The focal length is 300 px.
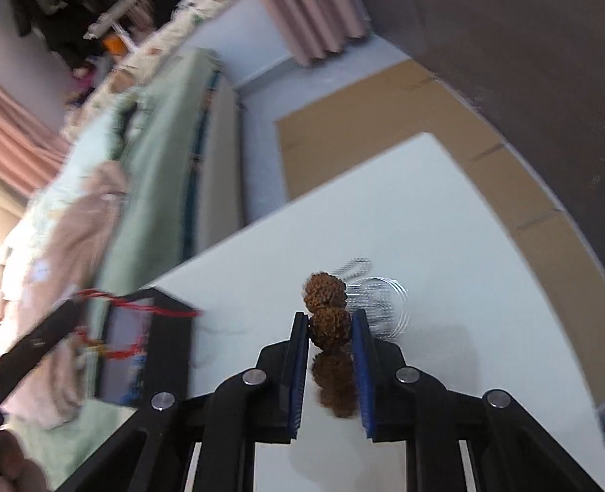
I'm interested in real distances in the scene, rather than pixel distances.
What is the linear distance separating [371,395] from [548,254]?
68.0 cm

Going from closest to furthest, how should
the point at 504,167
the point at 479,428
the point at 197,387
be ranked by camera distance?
the point at 479,428
the point at 197,387
the point at 504,167

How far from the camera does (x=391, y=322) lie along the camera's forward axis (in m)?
0.20

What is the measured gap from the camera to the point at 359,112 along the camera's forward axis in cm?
105.6

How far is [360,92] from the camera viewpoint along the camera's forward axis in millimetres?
1122

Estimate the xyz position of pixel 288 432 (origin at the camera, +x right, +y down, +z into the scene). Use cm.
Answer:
(-0.5, 4.9, 6.9)

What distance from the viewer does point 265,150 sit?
1225 mm

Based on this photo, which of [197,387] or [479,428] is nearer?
[479,428]

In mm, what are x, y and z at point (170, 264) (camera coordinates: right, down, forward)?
(-250, 36, 534)

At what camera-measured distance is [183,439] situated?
6.6 cm

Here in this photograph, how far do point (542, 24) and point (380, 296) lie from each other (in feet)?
1.86

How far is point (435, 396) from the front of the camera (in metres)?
0.07

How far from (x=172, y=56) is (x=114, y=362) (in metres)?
1.63

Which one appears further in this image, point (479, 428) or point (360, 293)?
point (360, 293)

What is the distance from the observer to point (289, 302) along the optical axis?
0.25 metres

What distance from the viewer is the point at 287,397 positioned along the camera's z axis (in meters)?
0.08

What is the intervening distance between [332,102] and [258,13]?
707 mm
